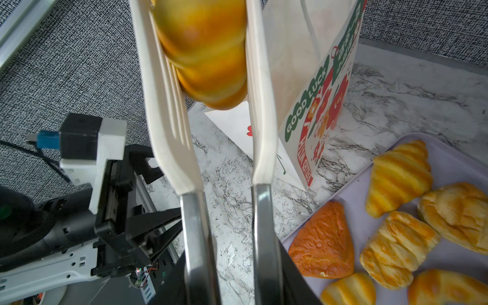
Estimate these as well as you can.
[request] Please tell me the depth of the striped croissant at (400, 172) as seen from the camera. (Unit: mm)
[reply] 278 millimeters
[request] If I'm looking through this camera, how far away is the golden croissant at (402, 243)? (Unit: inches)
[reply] 10 inches
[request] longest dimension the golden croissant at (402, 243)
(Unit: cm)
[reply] 11 centimeters
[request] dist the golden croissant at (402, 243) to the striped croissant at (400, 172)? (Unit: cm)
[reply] 10 centimeters
